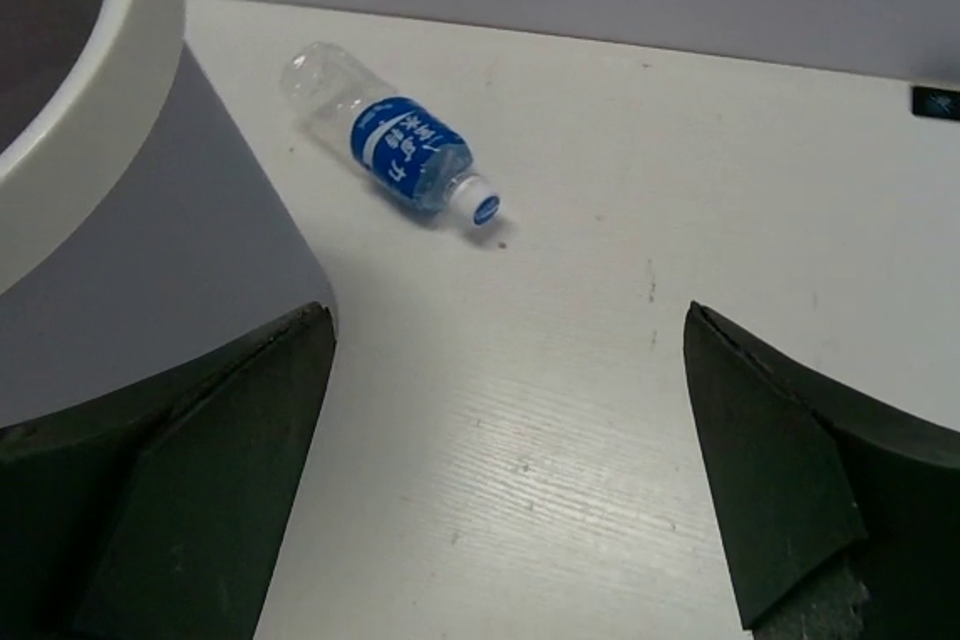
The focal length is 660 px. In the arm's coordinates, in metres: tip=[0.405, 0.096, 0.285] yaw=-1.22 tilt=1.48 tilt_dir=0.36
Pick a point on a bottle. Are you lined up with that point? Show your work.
Bottle: at (376, 129)
Spot straight below the gripper: (573, 537)
Offset right in the image ≈ -0.128 m
Offset up in the image ≈ 0.256 m
Image right, in the arm's axes = (cos(yaw), sin(yaw)) = (cos(-1.22), sin(-1.22)) = (0.344, -0.939)
Image up, in the arm's axes = (-sin(yaw), cos(yaw)) = (0.939, 0.344)
Move = offset right · image right + offset up · image up = -0.128 · (0.344, -0.939) + 0.256 · (0.939, 0.344) = (0.196, 0.208) m
Goal = tip + move = (0.405, 0.096) + (0.196, 0.208) = (0.601, 0.304) m
Distance to move = √(0.196² + 0.208²) = 0.286 m
Lined up (within 0.02 m)? 0.286 ≥ 0.02, so no
